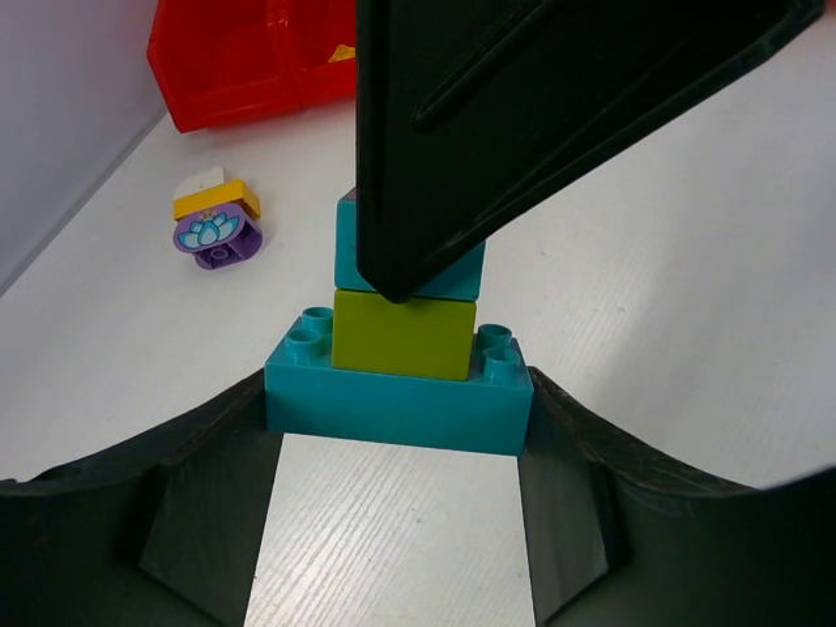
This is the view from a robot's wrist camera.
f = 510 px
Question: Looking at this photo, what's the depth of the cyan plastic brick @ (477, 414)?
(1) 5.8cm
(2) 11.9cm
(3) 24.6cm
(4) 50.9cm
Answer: 2

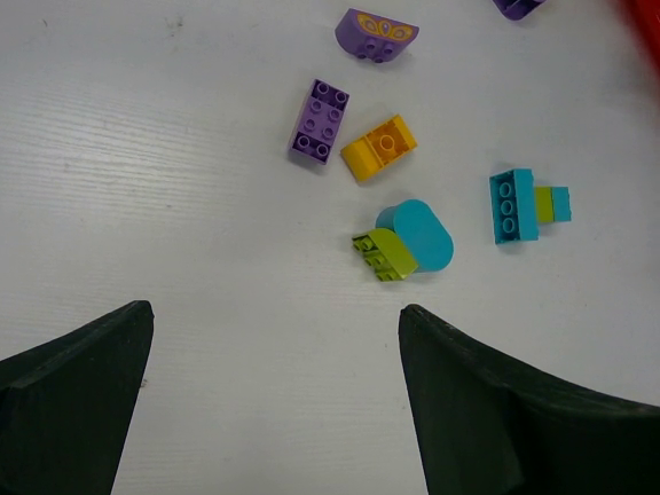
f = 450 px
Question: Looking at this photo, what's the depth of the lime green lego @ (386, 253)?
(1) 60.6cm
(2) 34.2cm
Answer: 2

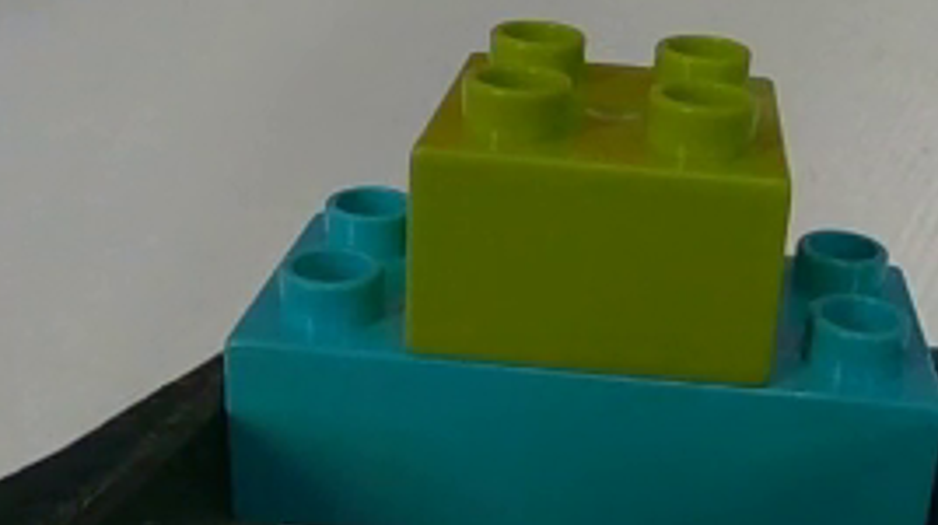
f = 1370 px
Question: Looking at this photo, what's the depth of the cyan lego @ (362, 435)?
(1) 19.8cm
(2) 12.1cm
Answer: 2

